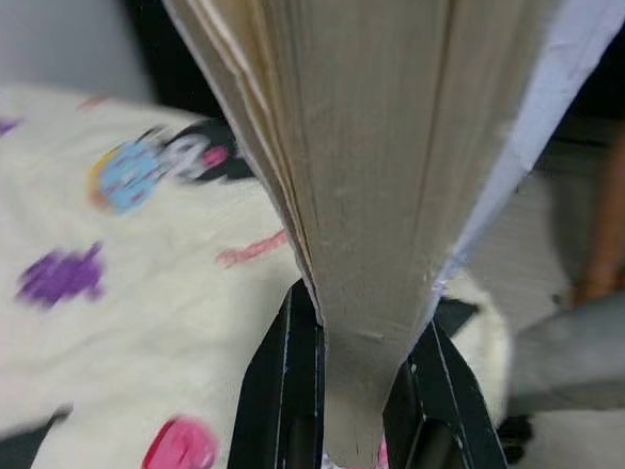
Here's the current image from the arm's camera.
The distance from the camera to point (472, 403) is 0.07 m.
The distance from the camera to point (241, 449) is 0.07 m.
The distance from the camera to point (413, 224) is 0.06 m.
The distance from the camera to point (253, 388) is 0.07 m.
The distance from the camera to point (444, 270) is 0.06 m.
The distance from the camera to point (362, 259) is 0.06 m.
